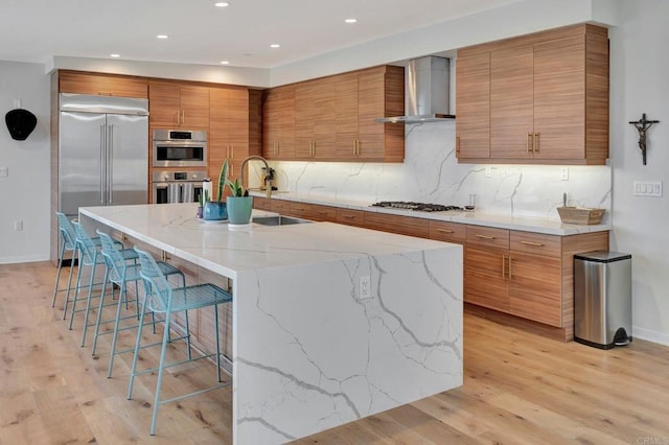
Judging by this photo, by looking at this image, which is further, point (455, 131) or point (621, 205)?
point (455, 131)

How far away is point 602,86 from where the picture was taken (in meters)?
4.39

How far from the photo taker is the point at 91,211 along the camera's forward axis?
5.04 m

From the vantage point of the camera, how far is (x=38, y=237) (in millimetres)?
7609

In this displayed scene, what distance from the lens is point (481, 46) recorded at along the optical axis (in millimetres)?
5012

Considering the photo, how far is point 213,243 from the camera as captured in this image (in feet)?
10.8

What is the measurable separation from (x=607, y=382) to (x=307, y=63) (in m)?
5.14

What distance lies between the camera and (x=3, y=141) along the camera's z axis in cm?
725

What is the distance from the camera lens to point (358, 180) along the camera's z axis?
7.11m

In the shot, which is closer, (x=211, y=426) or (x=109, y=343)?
(x=211, y=426)

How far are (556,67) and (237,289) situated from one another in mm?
3191

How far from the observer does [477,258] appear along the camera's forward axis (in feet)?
15.9

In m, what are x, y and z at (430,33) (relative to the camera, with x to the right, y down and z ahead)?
(0.88, -1.74, 5.43)

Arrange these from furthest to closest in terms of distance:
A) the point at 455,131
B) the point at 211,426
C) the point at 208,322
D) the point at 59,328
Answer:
the point at 455,131, the point at 59,328, the point at 208,322, the point at 211,426

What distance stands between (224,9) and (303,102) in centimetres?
273

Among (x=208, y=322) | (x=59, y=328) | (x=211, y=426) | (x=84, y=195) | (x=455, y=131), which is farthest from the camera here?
(x=84, y=195)

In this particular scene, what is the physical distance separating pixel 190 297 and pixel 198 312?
37.4 inches

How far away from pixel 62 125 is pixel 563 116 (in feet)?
18.4

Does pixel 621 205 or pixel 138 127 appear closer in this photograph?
pixel 621 205

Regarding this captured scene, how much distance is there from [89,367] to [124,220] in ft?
3.70

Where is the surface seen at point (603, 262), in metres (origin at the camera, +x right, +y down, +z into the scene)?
(1.88, 0.28, 4.11)

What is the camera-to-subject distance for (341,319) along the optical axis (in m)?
2.84

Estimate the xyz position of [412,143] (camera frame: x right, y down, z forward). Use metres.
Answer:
(0.83, -0.84, 6.25)
